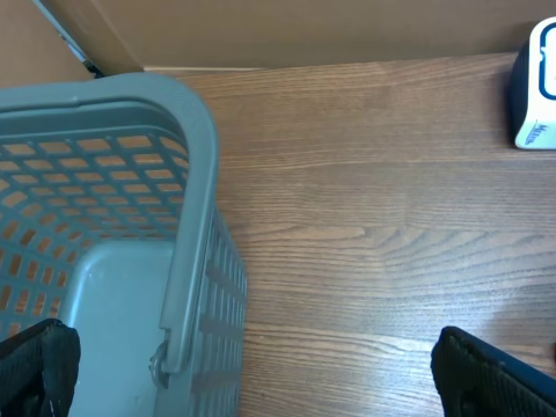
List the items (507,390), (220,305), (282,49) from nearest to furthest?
(507,390), (220,305), (282,49)

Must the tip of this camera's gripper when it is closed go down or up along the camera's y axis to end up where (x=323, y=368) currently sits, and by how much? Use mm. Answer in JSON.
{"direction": "down", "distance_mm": 140}

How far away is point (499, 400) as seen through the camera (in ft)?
0.25

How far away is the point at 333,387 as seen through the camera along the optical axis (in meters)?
0.40

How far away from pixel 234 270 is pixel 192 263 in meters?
0.17

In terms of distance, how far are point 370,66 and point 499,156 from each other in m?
0.21

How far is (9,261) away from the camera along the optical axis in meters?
0.38

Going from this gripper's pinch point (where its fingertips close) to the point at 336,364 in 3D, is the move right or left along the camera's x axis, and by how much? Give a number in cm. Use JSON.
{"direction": "right", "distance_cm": 7.1}

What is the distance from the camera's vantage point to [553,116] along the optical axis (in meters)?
0.42

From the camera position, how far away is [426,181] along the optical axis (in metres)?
0.47

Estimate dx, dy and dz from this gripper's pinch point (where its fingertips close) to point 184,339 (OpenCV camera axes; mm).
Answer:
(-35, 26, 73)

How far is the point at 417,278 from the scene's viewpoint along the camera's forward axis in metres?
0.43

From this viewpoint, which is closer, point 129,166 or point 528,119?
point 129,166

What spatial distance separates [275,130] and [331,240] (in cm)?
18.2

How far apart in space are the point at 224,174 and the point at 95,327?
0.26 meters

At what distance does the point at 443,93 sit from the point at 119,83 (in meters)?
0.43

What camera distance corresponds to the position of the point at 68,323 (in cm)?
45.1

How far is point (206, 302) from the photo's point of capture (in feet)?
0.77

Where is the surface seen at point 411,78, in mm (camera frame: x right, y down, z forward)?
(184, -180, 533)

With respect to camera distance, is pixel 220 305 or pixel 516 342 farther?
pixel 516 342

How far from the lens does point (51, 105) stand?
24.4cm

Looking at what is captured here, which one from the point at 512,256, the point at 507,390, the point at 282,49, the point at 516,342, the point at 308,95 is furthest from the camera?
the point at 282,49

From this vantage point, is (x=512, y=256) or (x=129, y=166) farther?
(x=512, y=256)

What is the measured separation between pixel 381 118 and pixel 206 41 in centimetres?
30.7

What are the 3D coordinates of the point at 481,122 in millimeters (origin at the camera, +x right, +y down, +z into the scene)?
(255, -109, 491)

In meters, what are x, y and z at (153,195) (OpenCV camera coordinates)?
(-0.118, -0.013, 0.350)

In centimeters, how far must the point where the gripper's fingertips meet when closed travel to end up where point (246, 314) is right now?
36.4
